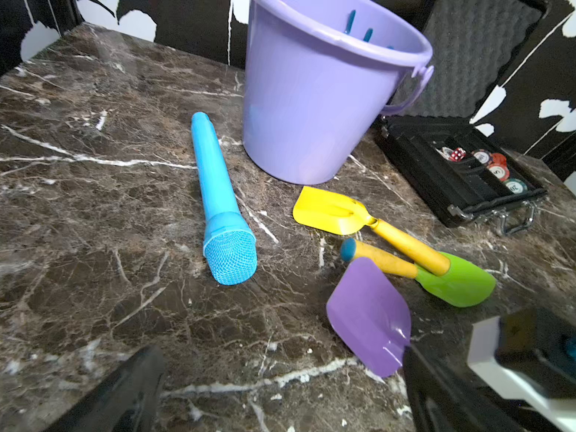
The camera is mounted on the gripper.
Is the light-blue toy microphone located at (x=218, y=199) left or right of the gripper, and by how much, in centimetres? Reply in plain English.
The left/right displacement of the light-blue toy microphone located at (x=218, y=199) relative to the tool tip is 6.1 centimetres to the left.

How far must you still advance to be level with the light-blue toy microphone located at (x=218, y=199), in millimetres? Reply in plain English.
The forward distance from the fingertips along the gripper's axis to the light-blue toy microphone located at (x=218, y=199) is 163 millimetres.

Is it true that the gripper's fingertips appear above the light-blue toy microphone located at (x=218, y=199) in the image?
No.

